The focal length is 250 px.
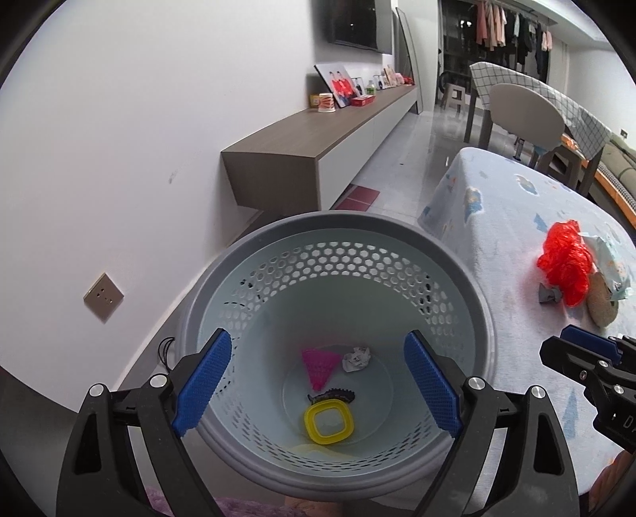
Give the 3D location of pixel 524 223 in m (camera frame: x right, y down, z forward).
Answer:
(0.317, -0.067, 0.272)

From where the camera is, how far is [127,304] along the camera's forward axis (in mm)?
483

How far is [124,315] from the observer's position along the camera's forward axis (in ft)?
1.567

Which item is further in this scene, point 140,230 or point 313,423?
point 140,230

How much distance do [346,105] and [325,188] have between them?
24.71 inches

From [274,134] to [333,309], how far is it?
0.621 meters

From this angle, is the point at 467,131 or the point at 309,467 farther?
the point at 467,131

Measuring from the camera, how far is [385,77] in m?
1.566

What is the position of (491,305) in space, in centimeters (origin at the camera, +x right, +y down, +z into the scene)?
(16.7, 3.8, 19.0)

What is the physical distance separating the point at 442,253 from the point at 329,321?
201mm

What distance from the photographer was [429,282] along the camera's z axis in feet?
0.792

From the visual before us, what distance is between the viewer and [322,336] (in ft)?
1.235

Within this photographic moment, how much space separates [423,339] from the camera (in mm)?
99

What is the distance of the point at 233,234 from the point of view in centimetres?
81.2

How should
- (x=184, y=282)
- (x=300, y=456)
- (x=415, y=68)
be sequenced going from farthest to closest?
(x=415, y=68)
(x=184, y=282)
(x=300, y=456)

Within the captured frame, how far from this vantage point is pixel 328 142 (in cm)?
61.1

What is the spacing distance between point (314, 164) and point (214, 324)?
46.0 cm

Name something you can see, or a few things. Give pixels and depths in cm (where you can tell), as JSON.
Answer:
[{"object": "low wall cabinet", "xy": [318, 139], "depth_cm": 62.8}, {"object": "crumpled white paper", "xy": [357, 358], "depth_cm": 38.6}, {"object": "dark strip", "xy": [332, 395], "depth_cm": 35.6}, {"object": "grey perforated trash basket", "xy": [337, 226], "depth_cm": 27.0}, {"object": "yellow square ring", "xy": [328, 422]}]
